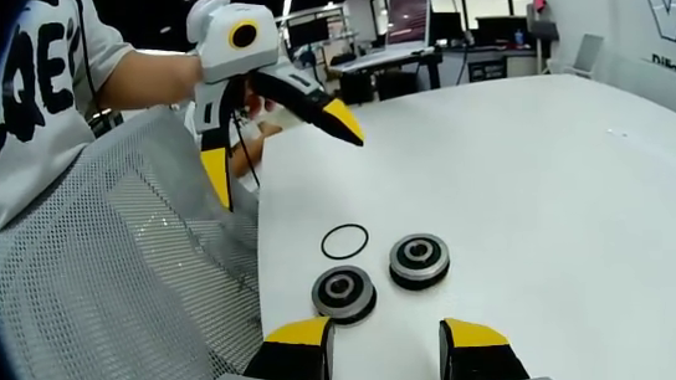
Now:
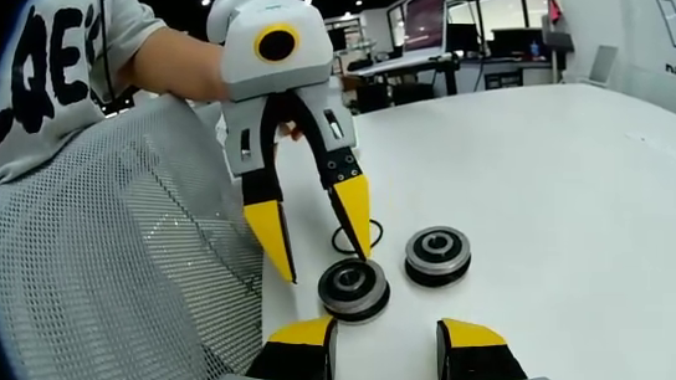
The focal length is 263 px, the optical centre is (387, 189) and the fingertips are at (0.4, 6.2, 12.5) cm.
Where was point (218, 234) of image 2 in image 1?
[207, 234]
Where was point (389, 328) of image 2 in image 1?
[379, 329]
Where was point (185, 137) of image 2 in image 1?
[172, 142]
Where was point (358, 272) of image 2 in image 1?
[347, 280]
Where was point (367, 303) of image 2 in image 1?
[356, 308]
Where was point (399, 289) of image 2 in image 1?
[385, 294]
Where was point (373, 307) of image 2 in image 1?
[362, 311]
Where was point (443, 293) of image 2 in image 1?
[425, 297]
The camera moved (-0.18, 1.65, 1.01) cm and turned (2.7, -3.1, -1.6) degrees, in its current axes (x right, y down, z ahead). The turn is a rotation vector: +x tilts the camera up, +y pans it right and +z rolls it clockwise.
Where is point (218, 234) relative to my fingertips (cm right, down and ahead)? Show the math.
In image 1: (207, 234)
Lens distortion: too large to triangulate
Depth by eye ≈ 20.3 cm
Right of the camera ≈ -15.6 cm
Down from the camera ≈ 4.1 cm
Offset = (right, down, depth) - fingertips = (-15.6, 4.1, 20.3) - (0.4, 6.2, 12.5) = (-16.0, -2.1, 7.8) cm
Between the fingers? no
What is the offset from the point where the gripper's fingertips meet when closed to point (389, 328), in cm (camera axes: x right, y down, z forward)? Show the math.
In image 1: (379, 329)
Lens distortion: too large to triangulate
Depth by eye ≈ 13.5 cm
Right of the camera ≈ 0.1 cm
Down from the camera ≈ 7.9 cm
Offset = (right, down, depth) - fingertips = (0.1, 7.9, 13.5) - (0.4, 6.2, 12.5) = (-0.3, 1.7, 1.0) cm
Between the fingers? maybe
